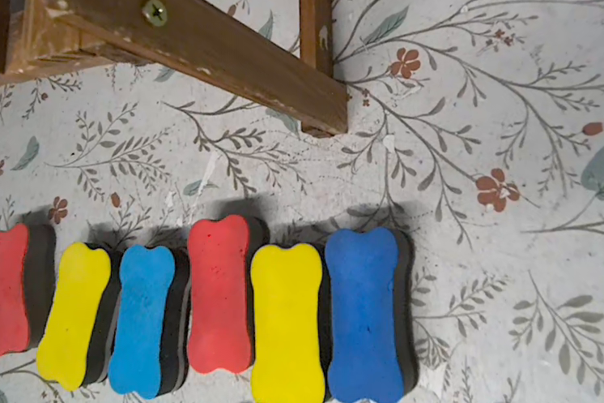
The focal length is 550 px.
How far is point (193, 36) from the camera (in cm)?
17.8
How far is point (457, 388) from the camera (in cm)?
24.4
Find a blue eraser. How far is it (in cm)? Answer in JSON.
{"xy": [365, 259], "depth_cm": 24.8}
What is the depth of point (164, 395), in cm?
29.8
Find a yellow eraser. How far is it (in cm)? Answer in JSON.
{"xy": [284, 268], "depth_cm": 26.4}
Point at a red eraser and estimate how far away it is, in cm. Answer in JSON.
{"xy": [225, 242], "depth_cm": 27.9}
